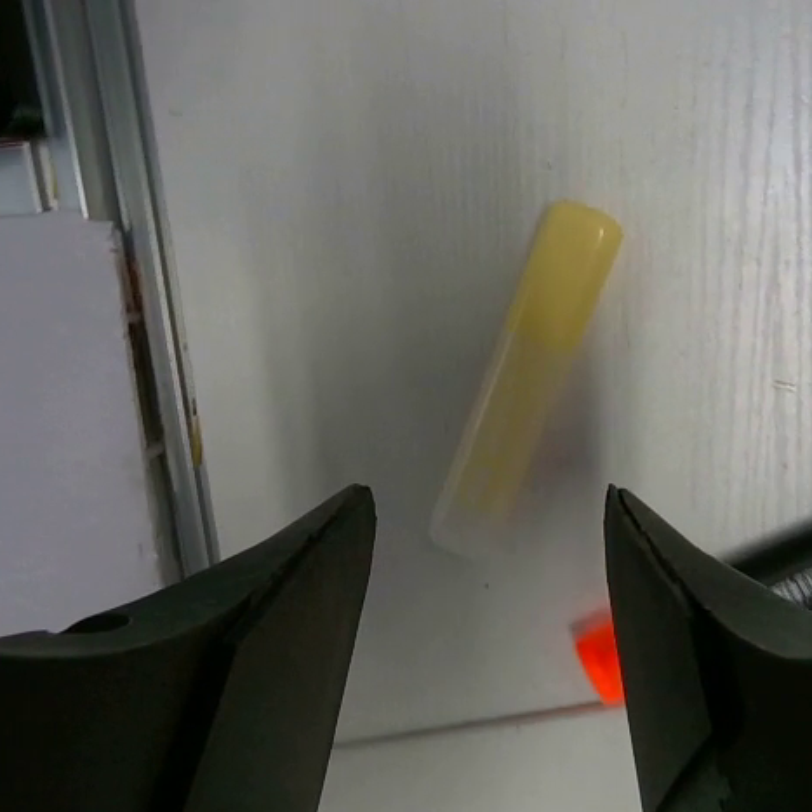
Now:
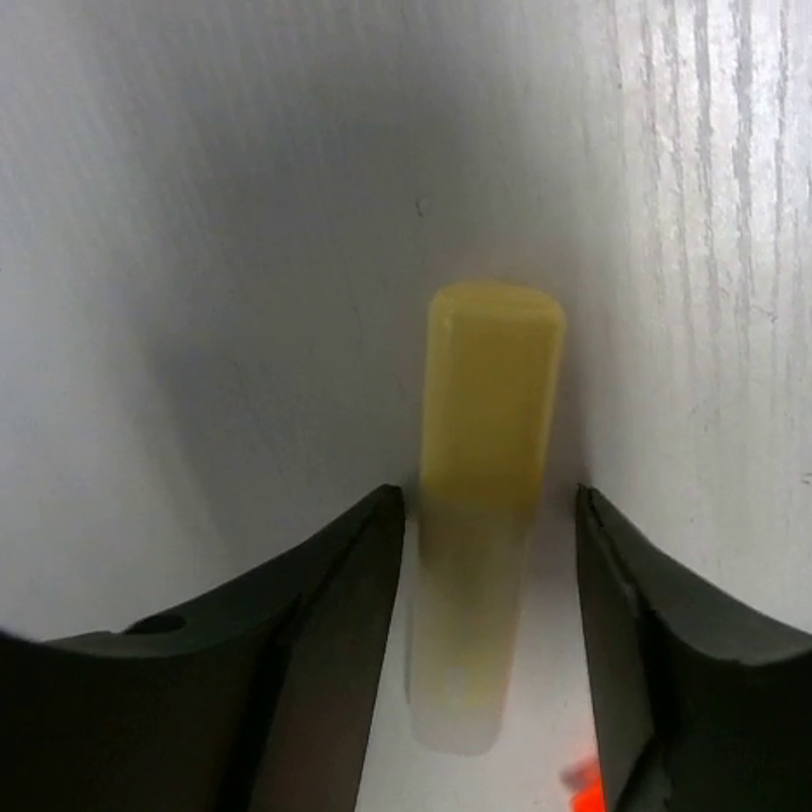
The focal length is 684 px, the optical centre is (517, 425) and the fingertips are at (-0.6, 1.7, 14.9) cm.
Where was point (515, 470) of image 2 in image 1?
[568, 334]
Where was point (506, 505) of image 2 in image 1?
[555, 356]
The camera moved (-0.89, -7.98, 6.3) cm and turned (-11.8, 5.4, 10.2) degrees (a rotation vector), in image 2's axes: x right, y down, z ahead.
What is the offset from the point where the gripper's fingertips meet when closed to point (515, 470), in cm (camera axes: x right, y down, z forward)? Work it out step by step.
Same point in image 1: (568, 334)
Lens distortion: small
Corrected for the turn = (568, 334) rotated by (11.8, -5.4, -10.2) degrees = (474, 183)
Disparity in y = 183 - 470 = -287 px
Pixels from centre = 183 - 425 = -242 px
Depth = (focal length * move down - pixels from centre * move ahead) / disparity = (684 * (-7.98) - (-242) * 6.3) / (-287) = (-5458.32 - (-1524.6)) / (-287) = -3933.72 / (-287) = 13.7 cm
Right of the camera = (x - centre x) * depth / focal length = (515 - 517) * 13.7 / 684 = 0.0 cm
Down from the camera = (y - centre y) * depth / focal length = (470 - 425) * 13.7 / 684 = 0.9 cm
Offset = (right, down, depth) - fingertips = (0.0, 0.9, 13.7) - (-0.6, 1.7, 14.9) = (0.6, -0.8, -1.2) cm
Between the fingers? maybe
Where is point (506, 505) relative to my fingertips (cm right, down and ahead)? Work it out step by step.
Same point in image 1: (555, 356)
Lens distortion: small
Corrected for the turn = (555, 356) rotated by (11.8, -5.4, -10.2) degrees = (465, 209)
Disparity in y = 209 - 505 = -296 px
Pixels from centre = 209 - 425 = -216 px
Depth = (focal length * move down - pixels from centre * move ahead) / disparity = (684 * (-7.98) - (-216) * 6.3) / (-296) = (-5458.32 - (-1360.8)) / (-296) = -4097.52 / (-296) = 13.8 cm
Right of the camera = (x - centre x) * depth / focal length = (506 - 517) * 13.8 / 684 = -0.2 cm
Down from the camera = (y - centre y) * depth / focal length = (505 - 425) * 13.8 / 684 = 1.6 cm
Offset = (right, down, depth) - fingertips = (-0.2, 1.6, 13.8) - (-0.6, 1.7, 14.9) = (0.4, -0.1, -1.1) cm
Between the fingers? yes
